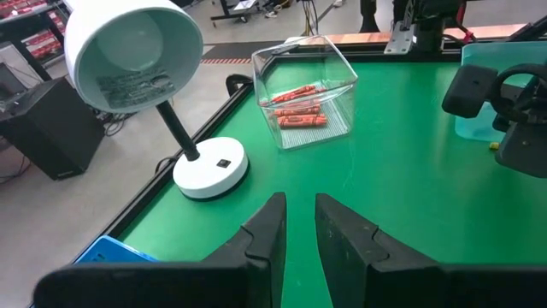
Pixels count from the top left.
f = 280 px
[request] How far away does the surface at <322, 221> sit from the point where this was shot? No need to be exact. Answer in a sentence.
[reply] I'd estimate 9 cm.
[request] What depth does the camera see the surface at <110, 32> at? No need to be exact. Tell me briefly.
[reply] About 25 cm.
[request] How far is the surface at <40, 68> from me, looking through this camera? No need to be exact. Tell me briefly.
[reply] Estimated at 258 cm.
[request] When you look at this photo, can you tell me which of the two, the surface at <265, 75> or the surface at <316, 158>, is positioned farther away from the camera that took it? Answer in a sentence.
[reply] The surface at <265, 75> lies farther out.
